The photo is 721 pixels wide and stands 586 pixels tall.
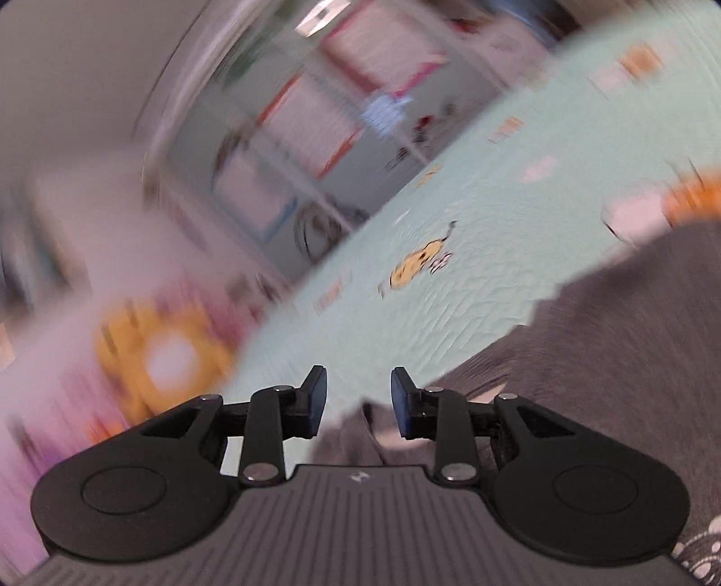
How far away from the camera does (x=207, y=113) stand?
2008 millimetres

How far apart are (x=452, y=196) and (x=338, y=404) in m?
0.396

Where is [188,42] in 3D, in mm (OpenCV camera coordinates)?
(-1285, -1860, 1688)

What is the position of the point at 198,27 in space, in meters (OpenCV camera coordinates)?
(-1.181, -1.926, 1.619)

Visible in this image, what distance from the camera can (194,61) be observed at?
1.773m

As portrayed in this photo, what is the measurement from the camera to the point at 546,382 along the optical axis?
13.1 cm

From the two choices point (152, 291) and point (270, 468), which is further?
point (152, 291)

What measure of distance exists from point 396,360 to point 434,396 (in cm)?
18.4

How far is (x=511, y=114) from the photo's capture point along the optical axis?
650mm

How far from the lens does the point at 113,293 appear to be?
1.466 metres

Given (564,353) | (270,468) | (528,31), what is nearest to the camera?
(270,468)

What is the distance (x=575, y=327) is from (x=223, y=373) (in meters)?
1.265

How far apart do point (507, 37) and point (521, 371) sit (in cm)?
208.1

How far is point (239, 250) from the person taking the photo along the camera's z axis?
240.1 cm

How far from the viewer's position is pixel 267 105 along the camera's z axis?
6.309 feet

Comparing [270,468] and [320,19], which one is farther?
[320,19]

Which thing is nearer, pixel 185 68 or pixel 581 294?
pixel 581 294

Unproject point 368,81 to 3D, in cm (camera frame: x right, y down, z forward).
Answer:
(3.4, -128.0, 172.1)

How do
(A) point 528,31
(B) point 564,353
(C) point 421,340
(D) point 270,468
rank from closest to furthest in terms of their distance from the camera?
1. (D) point 270,468
2. (B) point 564,353
3. (C) point 421,340
4. (A) point 528,31

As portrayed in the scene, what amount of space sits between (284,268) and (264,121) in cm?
110.6

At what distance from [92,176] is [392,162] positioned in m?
2.081

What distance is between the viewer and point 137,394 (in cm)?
103.0

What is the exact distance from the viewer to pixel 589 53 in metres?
0.492
